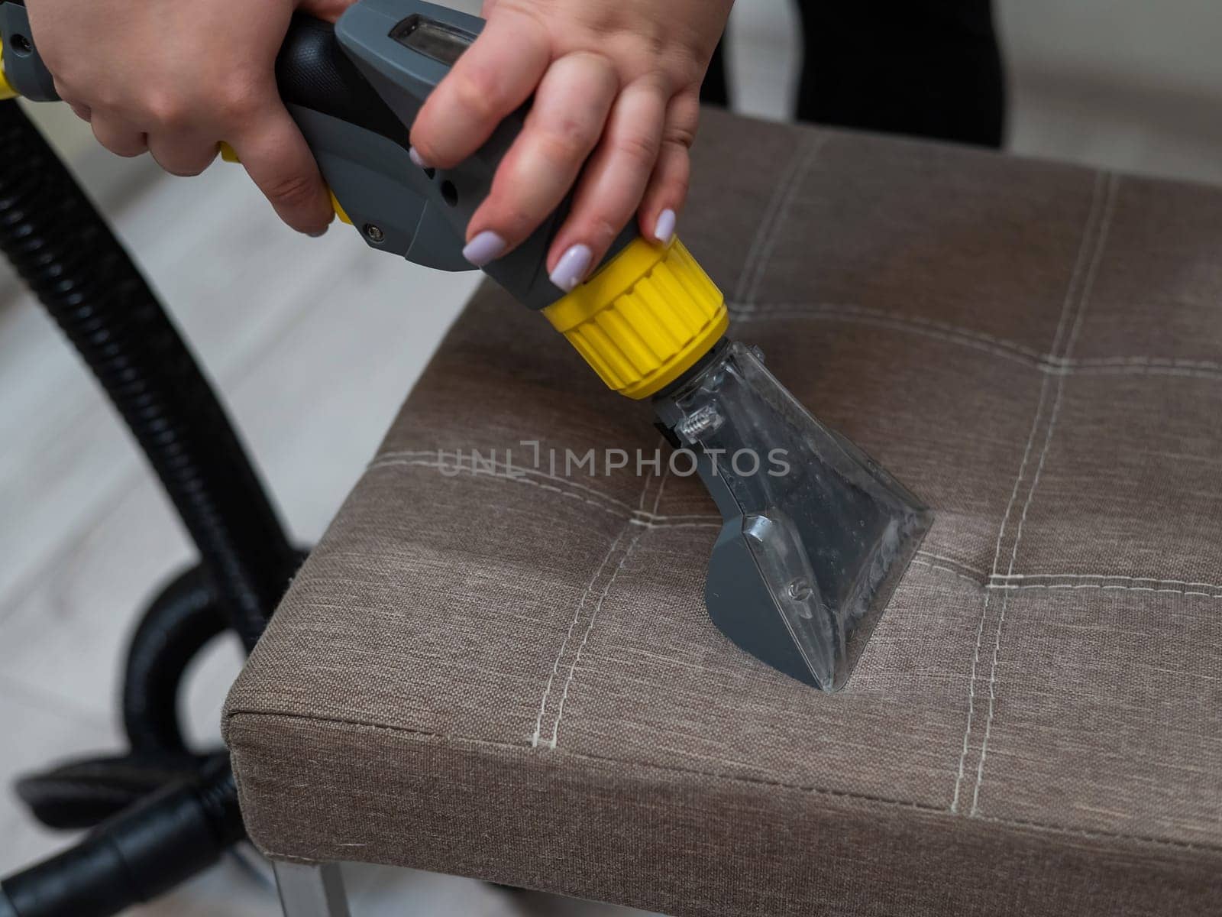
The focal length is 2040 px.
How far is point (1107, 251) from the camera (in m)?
0.843
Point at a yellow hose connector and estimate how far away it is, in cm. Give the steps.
Position in the image: (643, 317)
Edges: (570, 341), (719, 290)
Size in the image = sqrt((719 - 570)**2 + (341 - 290)**2) = 157 px
Actual size ~ 5.2 cm
Distance = focal length * actual size / size in the image = 2040 * 5.2 / 157 = 67.6 cm
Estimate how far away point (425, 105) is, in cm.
63.2
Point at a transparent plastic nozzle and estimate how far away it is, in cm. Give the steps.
Position in the image: (790, 519)
Edges: (716, 350), (851, 670)
Size in the image = sqrt((851 - 716)**2 + (670 - 350)**2) = 347 px
Actual size ~ 11.8 cm
Distance = focal length * actual size / size in the image = 2040 * 11.8 / 347 = 69.4 cm
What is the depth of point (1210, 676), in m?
0.660
